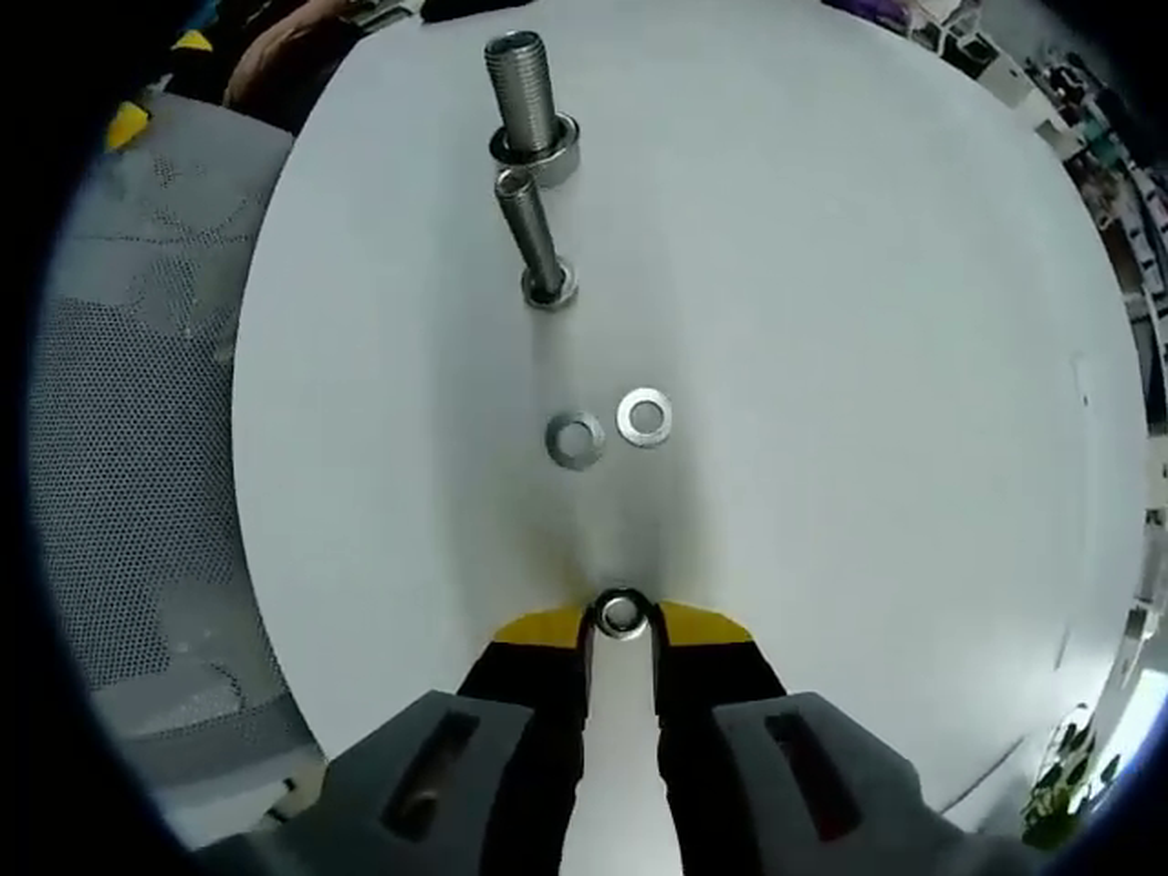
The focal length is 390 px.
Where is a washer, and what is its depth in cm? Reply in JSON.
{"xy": [643, 396], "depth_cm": 12.7}
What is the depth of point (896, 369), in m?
0.127
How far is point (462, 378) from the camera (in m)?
0.129
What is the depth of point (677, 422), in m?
0.127
